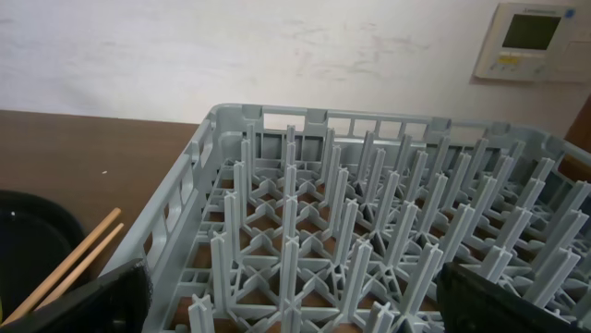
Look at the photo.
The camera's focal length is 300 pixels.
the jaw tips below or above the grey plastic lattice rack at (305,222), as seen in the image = below
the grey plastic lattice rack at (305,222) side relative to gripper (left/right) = right
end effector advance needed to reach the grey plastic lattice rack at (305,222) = 0.231 metres
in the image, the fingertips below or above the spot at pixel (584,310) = above
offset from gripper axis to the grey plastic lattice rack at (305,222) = right by 0.013 metres / down by 0.142 metres
